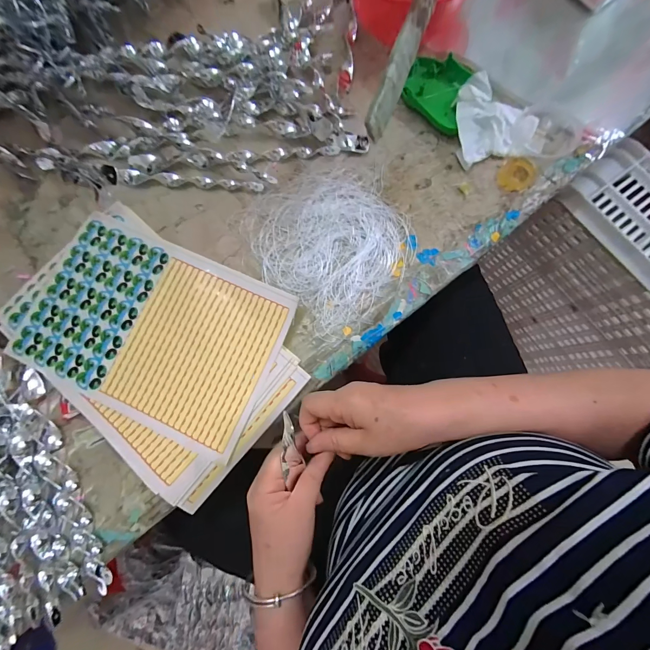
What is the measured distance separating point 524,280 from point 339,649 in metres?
0.70

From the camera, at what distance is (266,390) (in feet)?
1.26

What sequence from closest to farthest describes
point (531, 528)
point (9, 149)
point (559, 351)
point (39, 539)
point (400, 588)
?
1. point (531, 528)
2. point (400, 588)
3. point (39, 539)
4. point (9, 149)
5. point (559, 351)

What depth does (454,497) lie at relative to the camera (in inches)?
8.47

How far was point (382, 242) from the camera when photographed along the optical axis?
0.41 meters

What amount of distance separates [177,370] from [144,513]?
0.569ft

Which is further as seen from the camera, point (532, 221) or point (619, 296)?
point (532, 221)

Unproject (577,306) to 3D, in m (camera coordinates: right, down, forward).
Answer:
(0.471, -0.034, 0.587)

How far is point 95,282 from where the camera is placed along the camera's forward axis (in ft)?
1.39

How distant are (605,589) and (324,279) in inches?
13.49

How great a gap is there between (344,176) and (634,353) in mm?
579

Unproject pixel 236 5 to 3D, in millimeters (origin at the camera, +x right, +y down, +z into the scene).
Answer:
(-138, -502, 495)

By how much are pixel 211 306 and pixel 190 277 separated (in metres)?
0.05

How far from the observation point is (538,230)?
0.56 m

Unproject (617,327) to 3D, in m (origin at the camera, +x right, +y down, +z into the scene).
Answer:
(0.504, 0.005, 0.542)

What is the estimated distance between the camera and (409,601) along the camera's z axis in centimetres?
19.5

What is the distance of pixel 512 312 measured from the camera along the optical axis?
30.87 inches

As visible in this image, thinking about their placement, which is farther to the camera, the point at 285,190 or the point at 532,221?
the point at 532,221

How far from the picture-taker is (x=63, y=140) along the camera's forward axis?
0.49 meters

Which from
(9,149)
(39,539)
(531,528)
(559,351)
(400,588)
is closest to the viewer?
(531,528)

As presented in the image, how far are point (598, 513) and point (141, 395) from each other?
0.44 meters

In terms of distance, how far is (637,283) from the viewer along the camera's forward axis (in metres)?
0.46

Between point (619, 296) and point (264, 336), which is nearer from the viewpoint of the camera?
point (264, 336)
